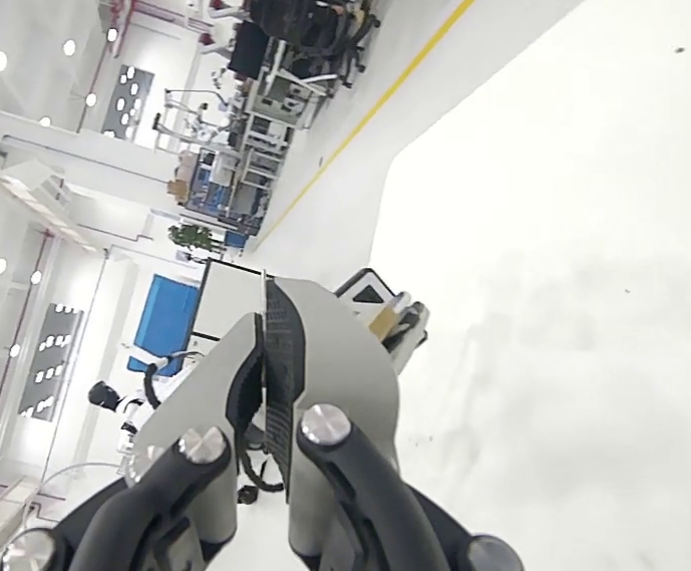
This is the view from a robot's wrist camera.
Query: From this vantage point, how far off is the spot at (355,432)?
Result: 9 cm
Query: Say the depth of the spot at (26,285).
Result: 549 cm
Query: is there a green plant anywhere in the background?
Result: Yes, there's a leafy green plant in the background on the left.
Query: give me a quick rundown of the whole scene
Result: Wrist view of a two-finger gripper with grey fingers and dark linkages, next to a large white surface on the right. A small item with light, tan and dark parts is partly hidden behind the right finger. The background is a bright, tilted indoor workspace with equipment, a yellow floor line, a plant and a blue panel.
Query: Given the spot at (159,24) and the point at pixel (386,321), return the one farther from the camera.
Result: The spot at (159,24)
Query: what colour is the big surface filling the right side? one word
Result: White
